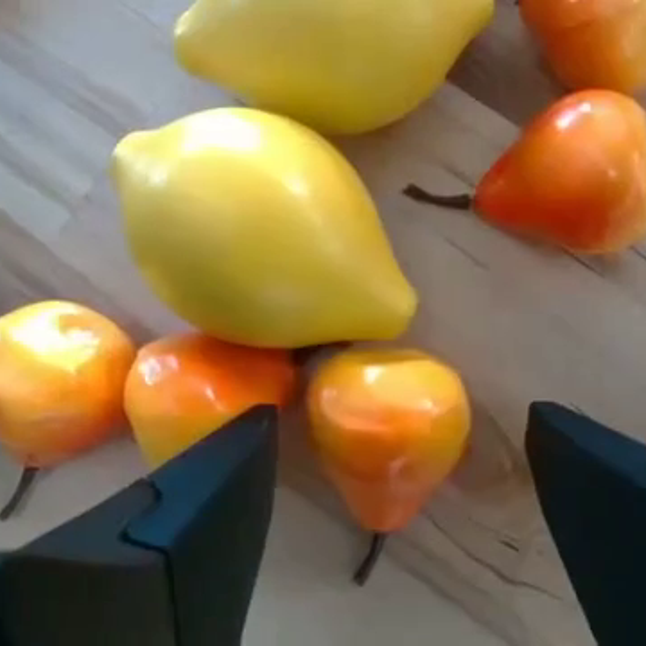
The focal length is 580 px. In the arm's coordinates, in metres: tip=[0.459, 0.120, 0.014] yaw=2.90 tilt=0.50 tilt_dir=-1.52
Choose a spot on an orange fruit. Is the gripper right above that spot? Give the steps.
Orange fruit: at (386, 427)
Where the gripper would land: (415, 423)
Gap right in the picture ~ -0.005 m
Gap up in the picture ~ 0.000 m
Picture right, in the arm's axes = (cos(yaw), sin(yaw)) = (cos(2.90), sin(2.90)) = (-0.971, 0.239)
Picture up, in the arm's axes = (-sin(yaw), cos(yaw)) = (-0.239, -0.971)
Move = gap right * picture right + gap up * picture up = -0.005 * (-0.971, 0.239) + 0.000 * (-0.239, -0.971) = (0.005, -0.001) m
Goal = tip + move = (0.459, 0.120) + (0.005, -0.001) = (0.464, 0.119) m
Distance to move = sqrt(0.005**2 + (-0.001)**2) = 0.005 m
Lined up (within 0.02 m)? 0.005 < 0.02, so yes
